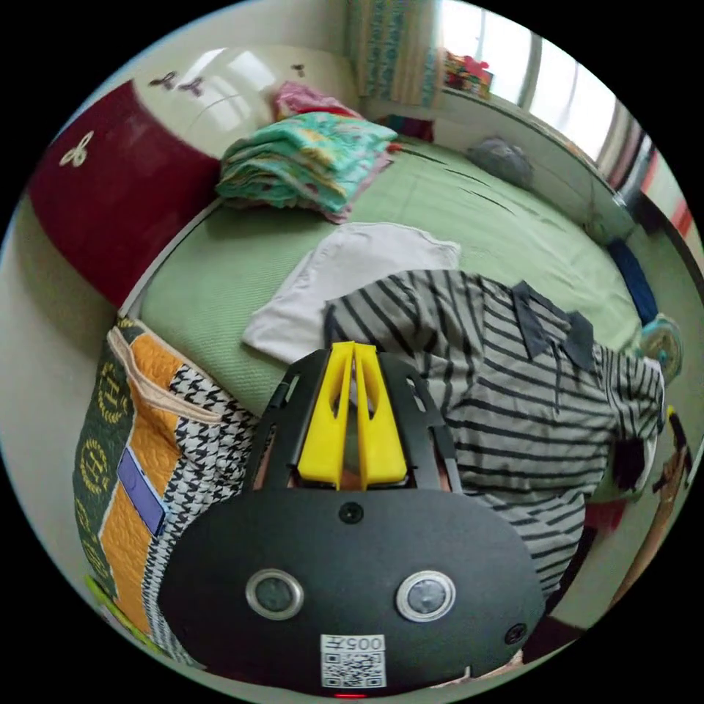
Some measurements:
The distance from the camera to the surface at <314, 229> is 0.42 m.
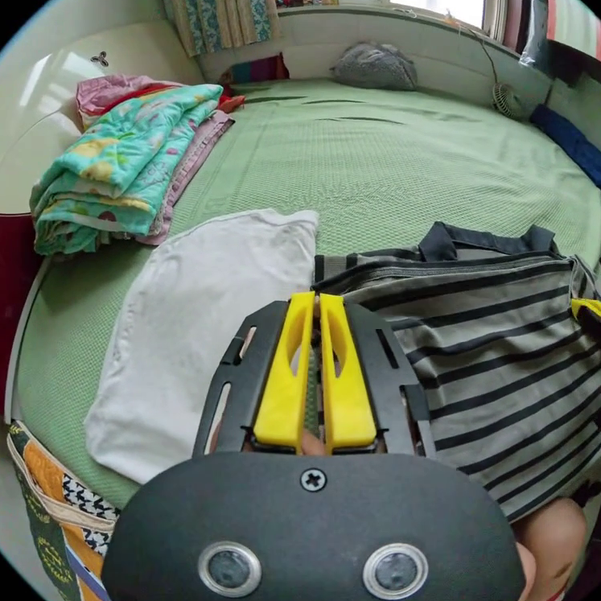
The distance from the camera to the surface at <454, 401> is 0.19 m.
